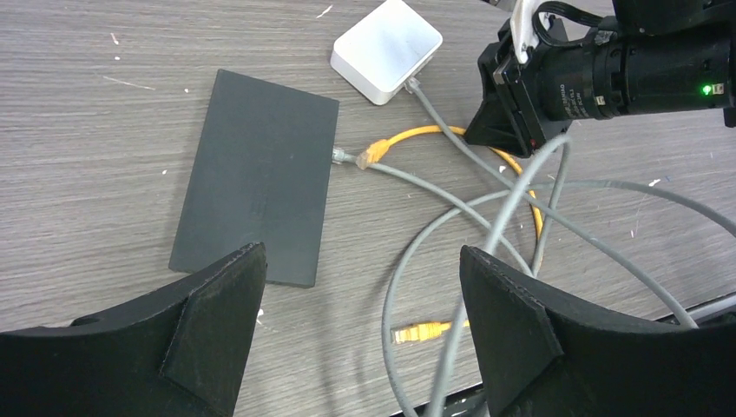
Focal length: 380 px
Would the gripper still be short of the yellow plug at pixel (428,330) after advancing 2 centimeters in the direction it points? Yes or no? Yes.
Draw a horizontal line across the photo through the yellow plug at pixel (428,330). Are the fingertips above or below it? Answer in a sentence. The fingertips appear above the yellow plug at pixel (428,330) in the photo.
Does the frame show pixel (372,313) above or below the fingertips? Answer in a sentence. Pixel (372,313) appears below the fingertips in the frame.
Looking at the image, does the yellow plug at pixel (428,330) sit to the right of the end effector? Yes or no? Yes.
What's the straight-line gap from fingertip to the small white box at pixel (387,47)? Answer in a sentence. The straight-line distance between the gripper tips and the small white box at pixel (387,47) is 26.8 centimeters.
